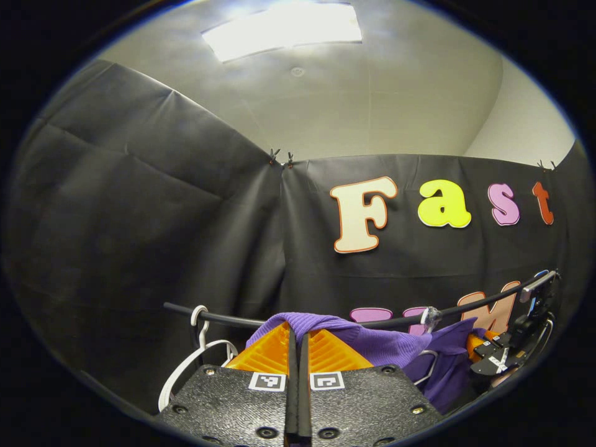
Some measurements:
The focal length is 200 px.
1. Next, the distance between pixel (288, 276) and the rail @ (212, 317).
From pixel (288, 276) to the rail @ (212, 317) it is 0.504 metres.
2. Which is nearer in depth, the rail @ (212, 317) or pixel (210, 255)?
Of the rail @ (212, 317) and pixel (210, 255), the one in front from the camera's view is the rail @ (212, 317).
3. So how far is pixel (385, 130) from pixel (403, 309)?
Between pixel (385, 130) and pixel (403, 309), the distance is 1.399 metres.
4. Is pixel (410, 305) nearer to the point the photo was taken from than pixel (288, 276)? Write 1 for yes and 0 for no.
1
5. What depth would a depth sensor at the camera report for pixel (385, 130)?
The estimated depth of pixel (385, 130) from the camera is 1.272 metres.
